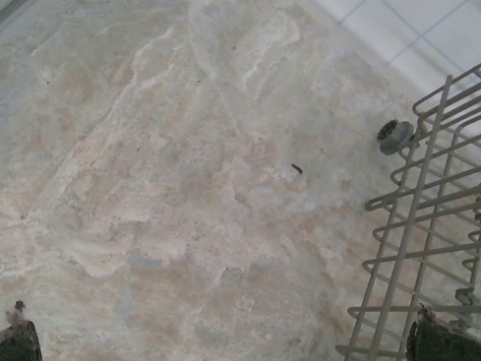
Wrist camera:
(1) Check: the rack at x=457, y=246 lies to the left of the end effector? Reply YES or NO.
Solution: NO.
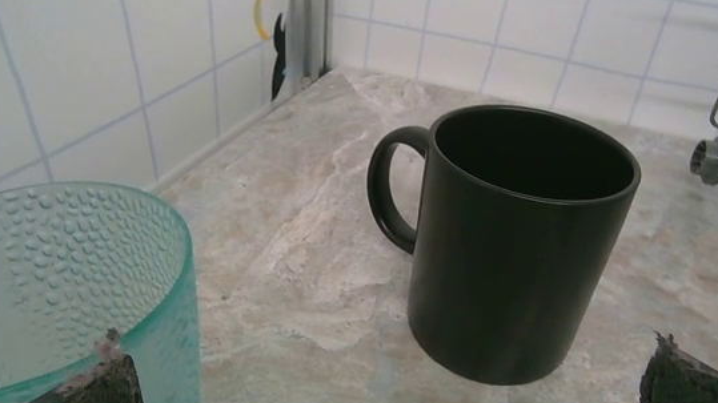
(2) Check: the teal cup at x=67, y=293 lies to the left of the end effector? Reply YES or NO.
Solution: YES.
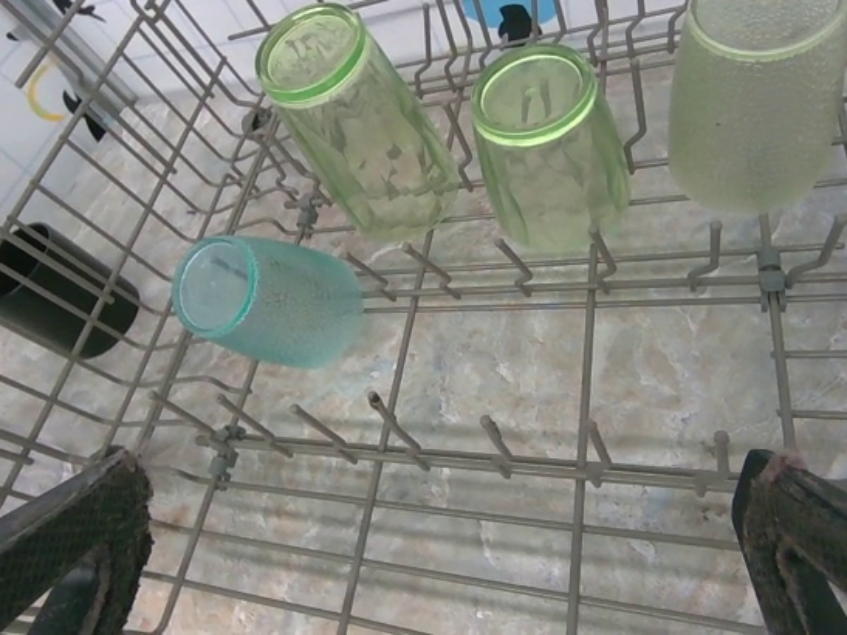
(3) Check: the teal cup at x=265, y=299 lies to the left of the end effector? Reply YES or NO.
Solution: YES.
